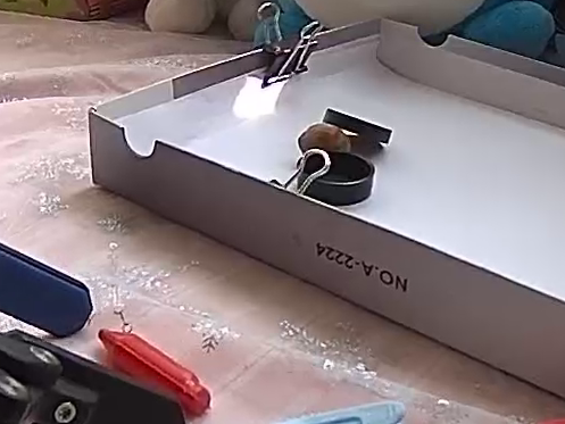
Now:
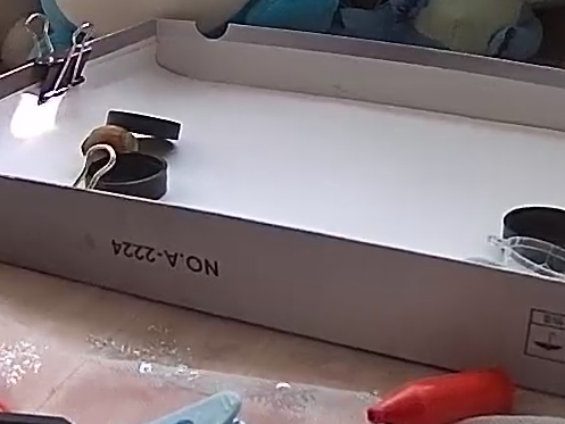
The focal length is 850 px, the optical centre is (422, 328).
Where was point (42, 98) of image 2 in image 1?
[266, 82]
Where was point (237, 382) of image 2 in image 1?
[404, 391]
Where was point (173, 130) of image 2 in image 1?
[384, 135]
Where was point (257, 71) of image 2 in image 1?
[469, 83]
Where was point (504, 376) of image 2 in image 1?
out of view
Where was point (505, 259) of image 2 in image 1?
out of view
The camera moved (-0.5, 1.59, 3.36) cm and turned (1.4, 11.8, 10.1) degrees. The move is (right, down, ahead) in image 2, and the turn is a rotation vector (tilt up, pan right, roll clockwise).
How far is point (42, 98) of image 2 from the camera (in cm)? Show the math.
In image 1: (266, 82)
Lens distortion: too large to triangulate
Estimated depth: about 36.5 cm
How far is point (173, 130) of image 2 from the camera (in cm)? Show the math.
In image 1: (384, 135)
Lens distortion: too large to triangulate
Estimated depth: about 35.0 cm
